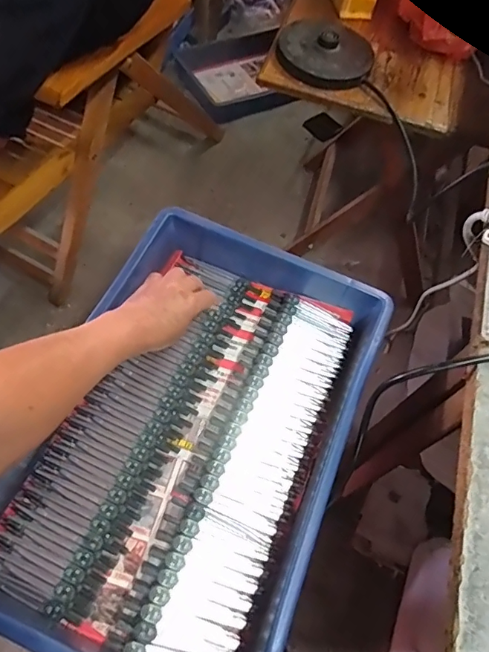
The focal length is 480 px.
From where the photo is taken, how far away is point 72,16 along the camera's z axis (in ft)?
1.963

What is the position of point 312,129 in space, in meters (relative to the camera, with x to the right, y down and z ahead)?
(0.201, -0.582, 1.408)

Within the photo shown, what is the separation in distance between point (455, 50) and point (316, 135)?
2.294 feet

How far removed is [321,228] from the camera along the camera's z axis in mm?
1077

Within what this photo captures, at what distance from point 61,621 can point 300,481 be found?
0.245m

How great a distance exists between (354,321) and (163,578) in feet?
1.114

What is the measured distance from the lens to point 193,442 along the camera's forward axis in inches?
19.70

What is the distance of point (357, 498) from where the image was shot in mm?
852

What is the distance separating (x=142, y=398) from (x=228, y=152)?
101.0 centimetres

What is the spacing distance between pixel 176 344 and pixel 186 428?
94 mm

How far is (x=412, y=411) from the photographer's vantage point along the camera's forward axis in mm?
591

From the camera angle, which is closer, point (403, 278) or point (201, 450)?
point (201, 450)

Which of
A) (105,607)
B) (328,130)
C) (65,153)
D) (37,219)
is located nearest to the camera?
(105,607)

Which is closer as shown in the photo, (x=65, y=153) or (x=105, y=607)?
(x=105, y=607)

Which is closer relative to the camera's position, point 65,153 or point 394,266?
point 65,153

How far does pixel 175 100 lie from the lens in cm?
126.2

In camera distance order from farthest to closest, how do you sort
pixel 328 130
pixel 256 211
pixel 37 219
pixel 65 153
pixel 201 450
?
pixel 328 130 > pixel 256 211 > pixel 37 219 > pixel 65 153 > pixel 201 450

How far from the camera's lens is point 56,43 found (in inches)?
24.03

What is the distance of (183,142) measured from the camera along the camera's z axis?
4.371 feet

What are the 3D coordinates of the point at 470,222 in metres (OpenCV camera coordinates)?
(0.223, -0.102, 0.470)

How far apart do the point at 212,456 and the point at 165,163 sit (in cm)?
101.3

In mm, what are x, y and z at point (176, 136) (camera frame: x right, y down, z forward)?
(-189, -528, 1322)

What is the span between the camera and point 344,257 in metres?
1.230
